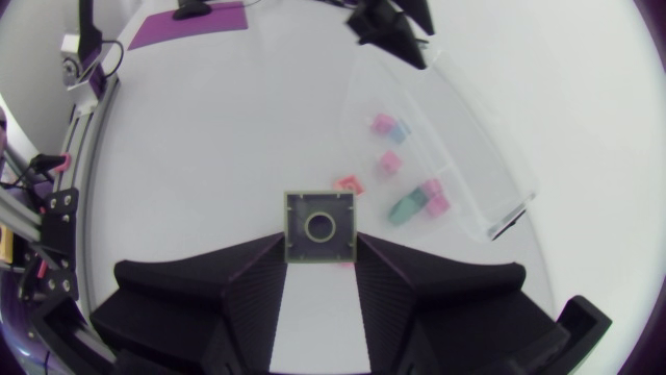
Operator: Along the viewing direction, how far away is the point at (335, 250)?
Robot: 9.9 cm
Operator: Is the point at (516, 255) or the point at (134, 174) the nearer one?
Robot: the point at (134, 174)
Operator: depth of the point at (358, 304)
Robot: 26.8 cm
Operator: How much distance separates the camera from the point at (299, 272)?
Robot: 27.5 cm
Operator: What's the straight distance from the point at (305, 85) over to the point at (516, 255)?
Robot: 58.4 cm
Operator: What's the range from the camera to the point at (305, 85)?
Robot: 44.4 cm
